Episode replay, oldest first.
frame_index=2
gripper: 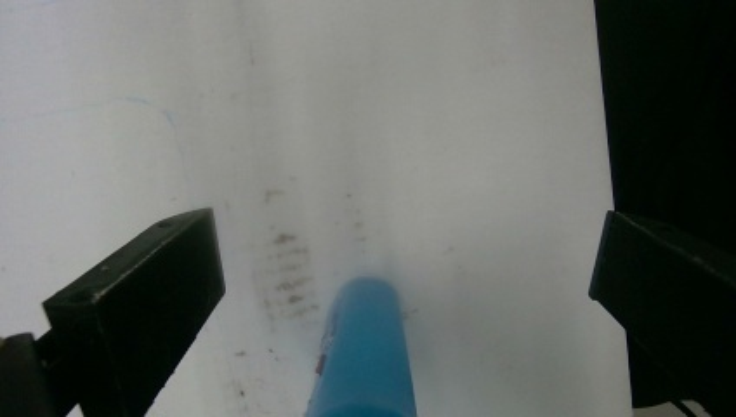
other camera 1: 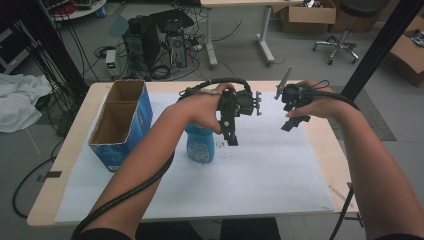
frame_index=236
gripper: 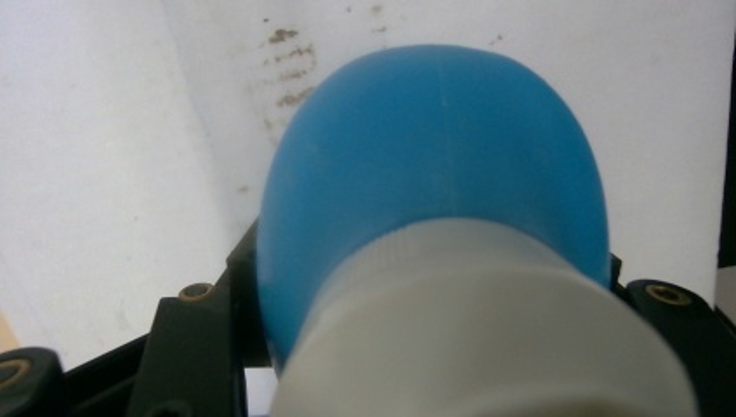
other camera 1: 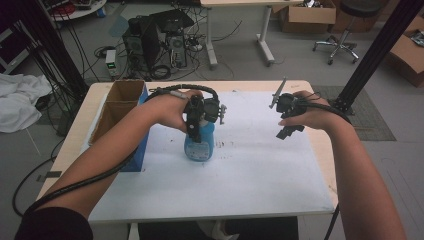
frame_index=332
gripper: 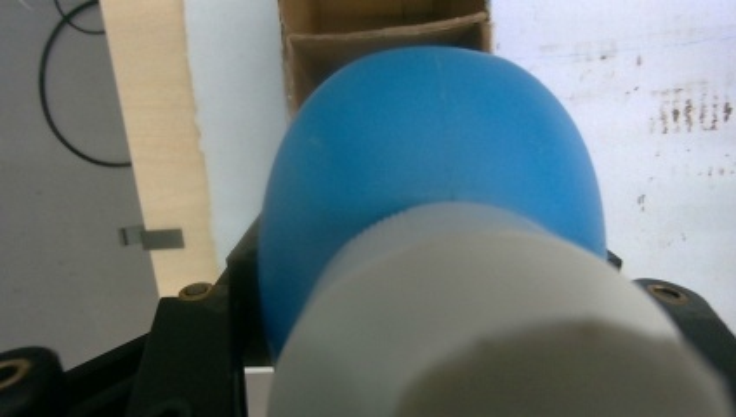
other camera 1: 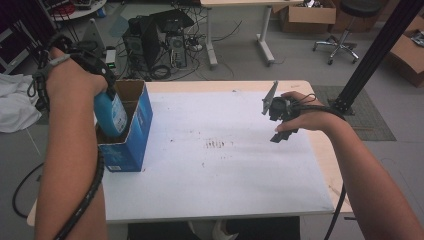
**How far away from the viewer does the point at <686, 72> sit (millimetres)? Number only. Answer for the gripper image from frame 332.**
328

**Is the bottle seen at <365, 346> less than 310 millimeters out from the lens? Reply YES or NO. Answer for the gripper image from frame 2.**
YES.

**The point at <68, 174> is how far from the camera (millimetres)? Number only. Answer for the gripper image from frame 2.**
269

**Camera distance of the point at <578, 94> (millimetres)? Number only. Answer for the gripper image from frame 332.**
333

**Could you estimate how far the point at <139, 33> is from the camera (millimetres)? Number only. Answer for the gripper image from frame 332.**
333

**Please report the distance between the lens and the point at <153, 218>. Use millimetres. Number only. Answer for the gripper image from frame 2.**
271

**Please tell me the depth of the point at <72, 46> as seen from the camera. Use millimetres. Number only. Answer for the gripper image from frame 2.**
260

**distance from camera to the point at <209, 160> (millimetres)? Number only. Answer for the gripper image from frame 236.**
235

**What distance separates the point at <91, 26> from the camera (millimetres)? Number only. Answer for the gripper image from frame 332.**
855

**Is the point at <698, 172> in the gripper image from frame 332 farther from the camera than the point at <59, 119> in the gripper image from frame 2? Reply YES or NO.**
YES.

